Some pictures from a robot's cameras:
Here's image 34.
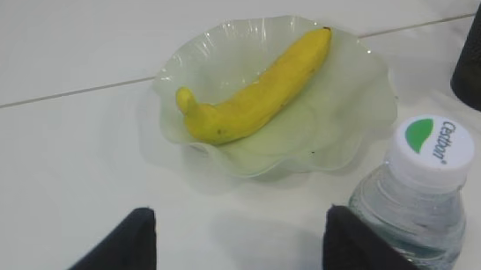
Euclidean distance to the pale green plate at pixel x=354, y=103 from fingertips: 32 cm
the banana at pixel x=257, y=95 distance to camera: 41 cm
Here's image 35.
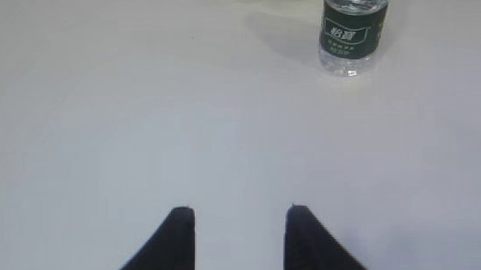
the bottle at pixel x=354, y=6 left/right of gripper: right
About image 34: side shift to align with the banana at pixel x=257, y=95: right: 2 cm
